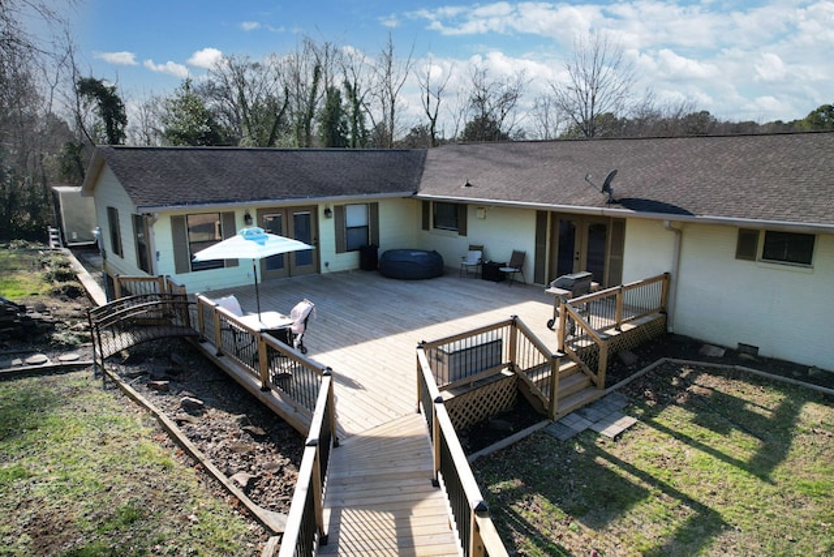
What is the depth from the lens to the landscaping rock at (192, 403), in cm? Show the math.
Edges: (180, 403), (204, 403)
True size across the view ≈ 33.9 cm
Size in the image = 204 - 180 = 24 px
Focal length ≈ 520 px
Distance from the camera = focal length × true size / size in the image = 520 × 33.9 / 24 = 734.5 cm
